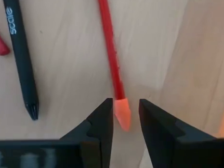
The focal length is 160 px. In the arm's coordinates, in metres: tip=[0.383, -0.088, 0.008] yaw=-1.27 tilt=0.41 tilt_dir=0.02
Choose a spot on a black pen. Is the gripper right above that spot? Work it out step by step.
Black pen: pixel (19, 57)
Spot straight below the gripper: (124, 104)
Offset right in the picture ≈ -0.078 m
Offset up in the picture ≈ 0.035 m
Picture right, in the arm's axes = (cos(yaw), sin(yaw)) = (cos(-1.27), sin(-1.27)) = (0.296, -0.955)
Picture up, in the arm's axes = (-sin(yaw), cos(yaw)) = (0.955, 0.296)
Move = offset right × picture right + offset up × picture up = -0.078 × (0.296, -0.955) + 0.035 × (0.955, 0.296) = (0.010, 0.085) m
Goal = tip + move = (0.383, -0.088) + (0.010, 0.085) = (0.393, -0.003) m
Distance to move = √(0.010² + 0.085²) = 0.086 m
Lined up (within 0.02 m)? 0.086 ≥ 0.02, so no
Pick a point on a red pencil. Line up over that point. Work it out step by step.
Red pencil: pixel (111, 52)
Spot straight below the gripper: (124, 104)
Offset right in the picture ≈ -0.011 m
Offset up in the picture ≈ 0.040 m
Picture right, in the arm's axes = (cos(yaw), sin(yaw)) = (cos(-1.27), sin(-1.27)) = (0.296, -0.955)
Picture up, in the arm's axes = (-sin(yaw), cos(yaw)) = (0.955, 0.296)
Move = offset right × picture right + offset up × picture up = -0.011 × (0.296, -0.955) + 0.040 × (0.955, 0.296) = (0.035, 0.022) m
Goal = tip + move = (0.383, -0.088) + (0.035, 0.022) = (0.418, -0.066) m
Distance to move = √(0.035² + 0.022²) = 0.041 m
Lined up to begin with (within 0.02 m)? 0.041 ≥ 0.02, so no
